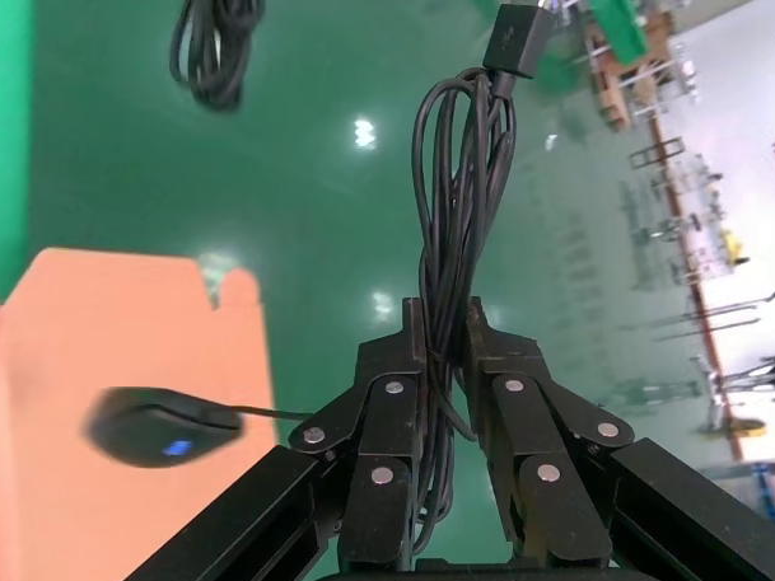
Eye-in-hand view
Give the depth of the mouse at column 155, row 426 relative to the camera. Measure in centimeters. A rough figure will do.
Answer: 51 cm
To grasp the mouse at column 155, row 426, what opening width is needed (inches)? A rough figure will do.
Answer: 3 in
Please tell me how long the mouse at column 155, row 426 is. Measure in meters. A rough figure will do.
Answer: 0.15 m
